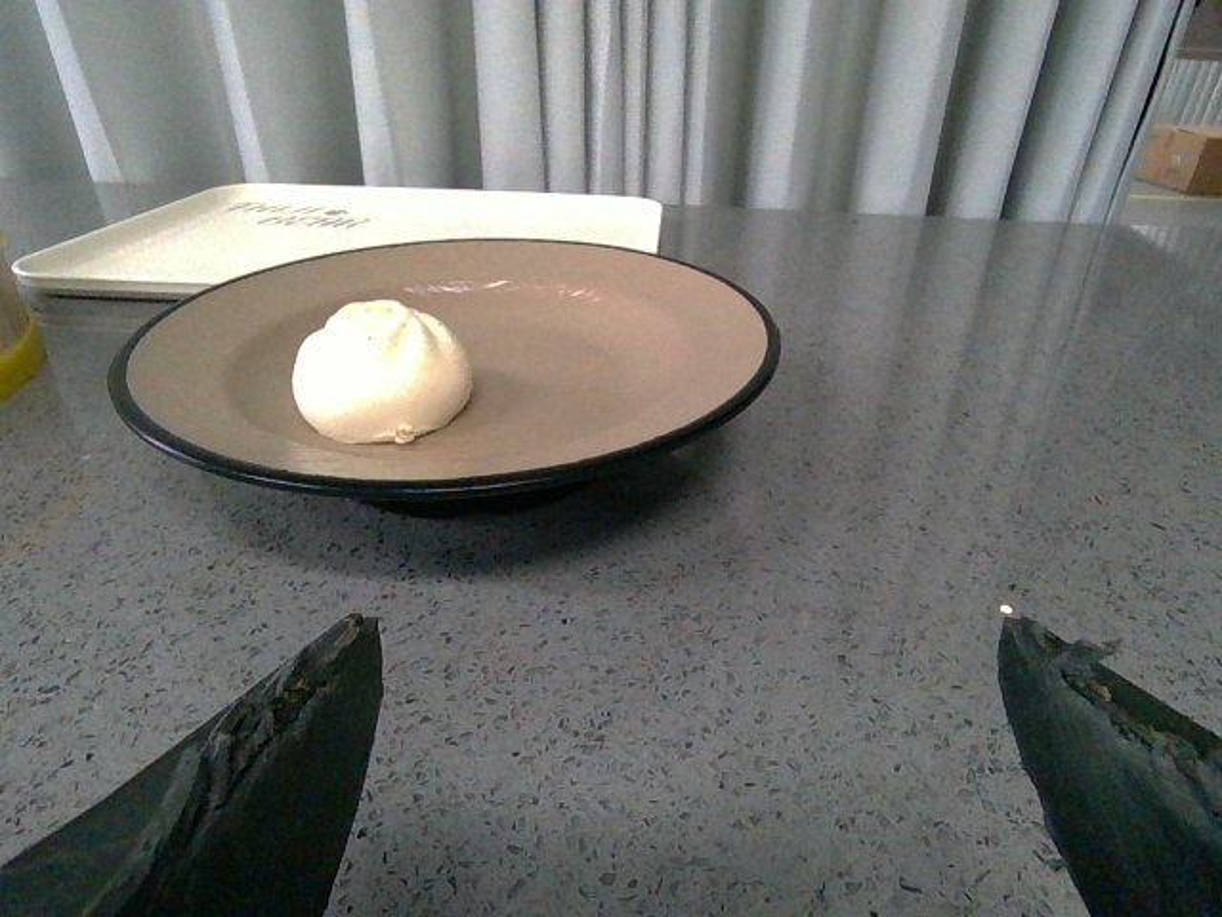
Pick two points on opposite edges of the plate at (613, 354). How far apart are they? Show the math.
Real span ≈ 20.1 cm
Edges: (109, 382), (777, 359)
Span in the image = √((777 - 109)² + (382 - 359)²) = 668 px
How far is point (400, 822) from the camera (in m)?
0.16
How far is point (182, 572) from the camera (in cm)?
22.4
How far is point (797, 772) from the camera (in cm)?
16.7
